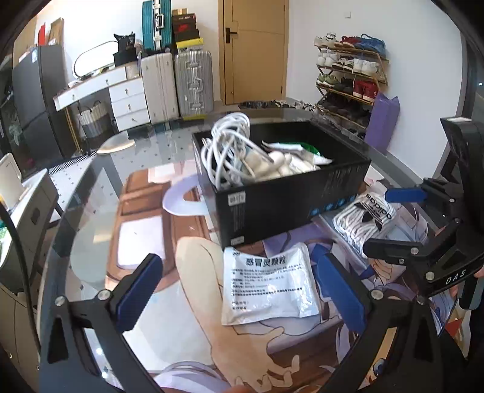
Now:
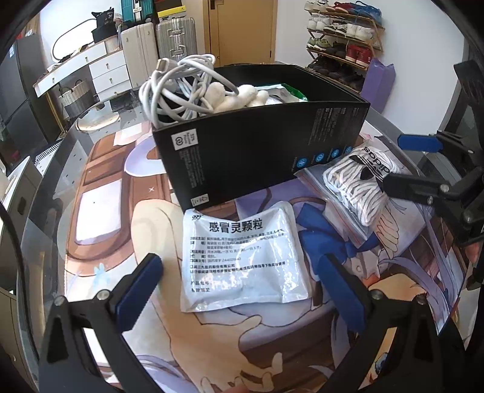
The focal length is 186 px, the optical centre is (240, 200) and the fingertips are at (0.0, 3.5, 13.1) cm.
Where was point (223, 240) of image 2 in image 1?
[256, 272]
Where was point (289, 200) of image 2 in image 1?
[304, 242]
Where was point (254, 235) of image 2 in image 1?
[279, 268]
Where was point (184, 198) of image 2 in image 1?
[226, 238]
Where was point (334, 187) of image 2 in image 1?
[342, 229]
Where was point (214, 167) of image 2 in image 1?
[252, 218]
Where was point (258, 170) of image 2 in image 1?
[283, 219]
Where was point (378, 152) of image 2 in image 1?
[378, 197]
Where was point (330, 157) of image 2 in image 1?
[337, 205]
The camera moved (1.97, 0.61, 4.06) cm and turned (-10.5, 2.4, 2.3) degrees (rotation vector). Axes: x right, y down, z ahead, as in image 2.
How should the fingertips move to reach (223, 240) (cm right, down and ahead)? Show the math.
Match in image 1: (256, 272)
Lens distortion: small
With the camera's turn undone = (256, 272) rotated by (10.5, -2.4, -2.3) degrees = (250, 234)
Disparity in x = 250 - 223 = 27 px
Pixels from centre = 250 - 240 = 10 px
Depth = (focal length * move right - pixels from centre * move ahead) / disparity = (186 * 1.97 - 10 * 4.06) / 27 = (366.42 - 40.6) / 27 = 325.82 / 27 = 12.1 cm
Right of the camera = (x - centre x) * depth / focal length = (223 - 240) * 12.1 / 186 = -1.1 cm
Down from the camera = (y - centre y) * depth / focal length = (240 - 200) * 12.1 / 186 = 2.6 cm
Offset = (right, down, depth) - fingertips = (-1.1, 2.6, 12.1) - (0.0, 3.5, 13.1) = (-1.1, -0.9, -1.0) cm
Between the fingers? maybe
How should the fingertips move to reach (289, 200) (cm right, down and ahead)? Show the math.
Match in image 1: (304, 242)
Lens distortion: small
With the camera's turn undone = (304, 242) rotated by (10.5, -2.4, -2.3) degrees = (295, 205)
Disparity in x = 295 - 289 = 6 px, too small to triangulate
Estimated depth: about 14.6 cm
Right of the camera = (x - centre x) * depth / focal length = (289 - 240) * 14.6 / 186 = 3.8 cm
Down from the camera = (y - centre y) * depth / focal length = (200 - 200) * 14.6 / 186 = 0.0 cm
Offset = (right, down, depth) - fingertips = (3.8, 0.0, 14.6) - (0.0, 3.5, 13.1) = (3.8, -3.5, 1.5) cm
Between the fingers? no
